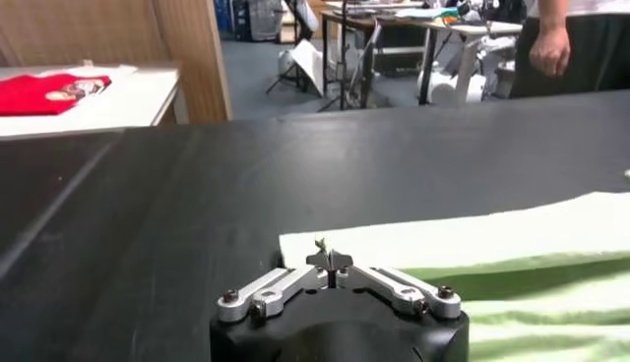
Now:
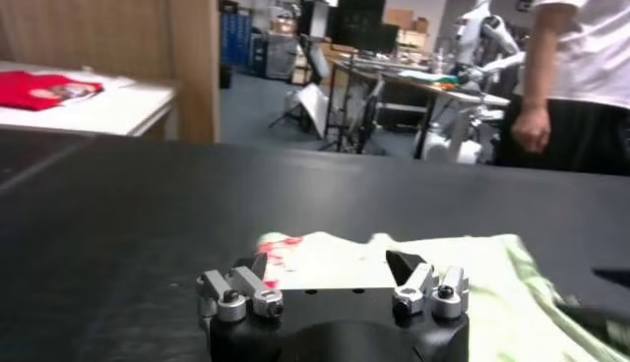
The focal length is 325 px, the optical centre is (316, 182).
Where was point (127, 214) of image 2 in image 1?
[188, 202]
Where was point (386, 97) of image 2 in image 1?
[382, 42]
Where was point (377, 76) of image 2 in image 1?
[373, 21]
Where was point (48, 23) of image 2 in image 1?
[33, 20]
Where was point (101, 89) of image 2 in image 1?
[109, 81]
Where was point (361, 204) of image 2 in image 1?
[403, 157]
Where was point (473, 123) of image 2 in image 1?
[479, 55]
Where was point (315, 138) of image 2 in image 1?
[315, 97]
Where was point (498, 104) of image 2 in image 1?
[508, 31]
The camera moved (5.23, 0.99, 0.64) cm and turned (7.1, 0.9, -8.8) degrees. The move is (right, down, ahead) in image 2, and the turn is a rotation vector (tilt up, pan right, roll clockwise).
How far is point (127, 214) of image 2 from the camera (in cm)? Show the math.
Match in image 1: (188, 202)
Lens distortion: small
Without the rotation = (188, 202) rotated by (-7.1, -0.9, 8.8) degrees = (176, 222)
Parallax in x = 176 - 127 = 49 px
Pixels from centre = 176 - 316 = -140 px
Depth = (focal length * move right - pixels from centre * move ahead) / parallax = (325 * 5.23 - (-140) * 0.64) / 49 = (1699.75 - (-89.6)) / 49 = 1789.35 / 49 = 36.5 cm
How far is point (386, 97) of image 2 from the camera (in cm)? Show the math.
Match in image 1: (382, 42)
Lens distortion: small
Without the rotation = (382, 42) rotated by (-7.1, -0.9, 8.8) degrees = (391, 98)
Parallax in x = 391 - 386 = 5 px, too small to triangulate
Depth ~ 395.1 cm
